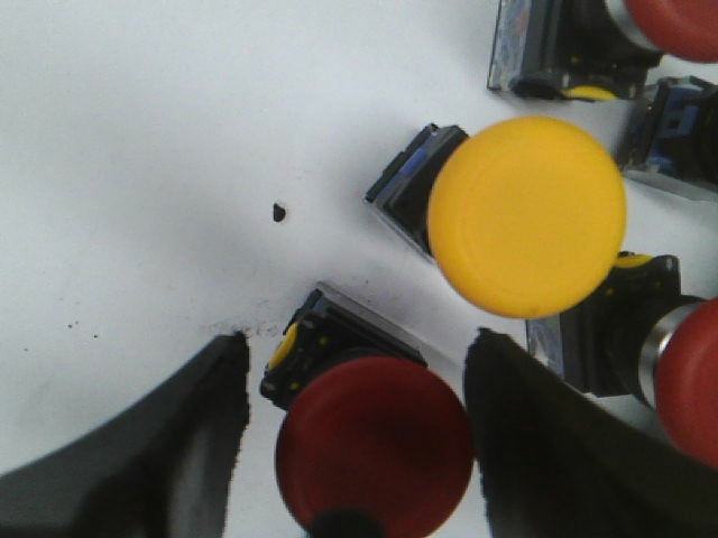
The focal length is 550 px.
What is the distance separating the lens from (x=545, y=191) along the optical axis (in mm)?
101

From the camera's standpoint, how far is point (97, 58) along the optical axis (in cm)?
15.8

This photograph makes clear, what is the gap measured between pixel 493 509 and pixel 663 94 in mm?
130

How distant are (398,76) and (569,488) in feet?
0.421

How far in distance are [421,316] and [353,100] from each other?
0.239 ft

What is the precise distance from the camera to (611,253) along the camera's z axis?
0.105 m

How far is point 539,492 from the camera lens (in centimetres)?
8.5

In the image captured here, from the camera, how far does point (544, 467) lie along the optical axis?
8.4 cm

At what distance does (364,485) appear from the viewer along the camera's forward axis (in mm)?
103

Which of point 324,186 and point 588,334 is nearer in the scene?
point 588,334

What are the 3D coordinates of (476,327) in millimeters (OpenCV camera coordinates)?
(39, 28, 184)

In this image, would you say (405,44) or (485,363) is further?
(405,44)

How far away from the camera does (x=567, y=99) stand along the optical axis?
17.0 centimetres

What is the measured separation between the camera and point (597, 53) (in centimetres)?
13.6

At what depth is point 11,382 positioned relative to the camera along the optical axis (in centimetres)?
16.5

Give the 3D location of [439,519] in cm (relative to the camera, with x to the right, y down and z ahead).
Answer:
(1.5, 5.3, 10.6)

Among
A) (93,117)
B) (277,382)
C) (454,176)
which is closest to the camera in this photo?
(454,176)

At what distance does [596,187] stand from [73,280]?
0.144 metres

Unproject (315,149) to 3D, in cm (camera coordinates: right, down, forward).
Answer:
(-1.4, -2.9, 17.0)

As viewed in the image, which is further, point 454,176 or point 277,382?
point 277,382

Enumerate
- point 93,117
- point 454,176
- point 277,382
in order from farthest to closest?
1. point 93,117
2. point 277,382
3. point 454,176

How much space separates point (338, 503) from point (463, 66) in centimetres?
13.1

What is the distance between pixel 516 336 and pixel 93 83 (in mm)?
153
